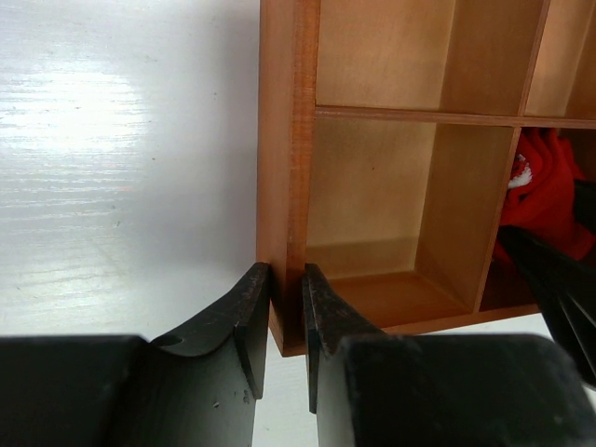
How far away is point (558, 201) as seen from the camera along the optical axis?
5.88 inches

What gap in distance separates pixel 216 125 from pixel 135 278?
0.074 metres

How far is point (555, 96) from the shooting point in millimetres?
192

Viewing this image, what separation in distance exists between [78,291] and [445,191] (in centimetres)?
16.8

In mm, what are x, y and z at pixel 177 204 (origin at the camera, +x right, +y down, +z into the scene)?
(-51, -10, 151)

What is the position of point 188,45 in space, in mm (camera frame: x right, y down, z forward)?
(-42, -68, 134)

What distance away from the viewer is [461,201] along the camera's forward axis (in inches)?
6.42

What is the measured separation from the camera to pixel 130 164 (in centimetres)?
14.1

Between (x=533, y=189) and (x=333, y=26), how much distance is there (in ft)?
0.340

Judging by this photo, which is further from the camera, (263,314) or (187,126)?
(187,126)

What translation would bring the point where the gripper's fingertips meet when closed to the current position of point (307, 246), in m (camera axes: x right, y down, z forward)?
(0.009, -0.008, 0.025)

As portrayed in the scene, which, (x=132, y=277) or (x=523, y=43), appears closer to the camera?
(x=523, y=43)

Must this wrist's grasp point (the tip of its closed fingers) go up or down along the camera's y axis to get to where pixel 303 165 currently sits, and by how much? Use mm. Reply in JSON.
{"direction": "up", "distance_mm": 36}

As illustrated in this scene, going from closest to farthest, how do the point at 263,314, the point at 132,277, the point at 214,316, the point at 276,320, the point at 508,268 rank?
the point at 214,316, the point at 263,314, the point at 276,320, the point at 132,277, the point at 508,268

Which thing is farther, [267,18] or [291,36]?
[267,18]

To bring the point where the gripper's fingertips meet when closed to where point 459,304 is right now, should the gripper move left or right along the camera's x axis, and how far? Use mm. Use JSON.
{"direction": "right", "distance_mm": 78}

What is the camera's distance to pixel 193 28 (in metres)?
0.133

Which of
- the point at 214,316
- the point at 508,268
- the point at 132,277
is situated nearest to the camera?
the point at 214,316

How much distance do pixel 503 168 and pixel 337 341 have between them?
0.111 metres

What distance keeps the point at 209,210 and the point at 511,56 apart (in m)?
0.134

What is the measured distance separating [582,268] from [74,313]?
0.202 m

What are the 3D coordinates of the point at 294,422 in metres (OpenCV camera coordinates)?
(-0.003, 0.114, 0.213)

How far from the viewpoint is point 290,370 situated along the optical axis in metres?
0.199

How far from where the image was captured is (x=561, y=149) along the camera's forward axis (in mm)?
147

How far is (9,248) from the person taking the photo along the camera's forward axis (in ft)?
0.448

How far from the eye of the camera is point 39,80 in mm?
123

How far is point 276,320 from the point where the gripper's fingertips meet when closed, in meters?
0.023
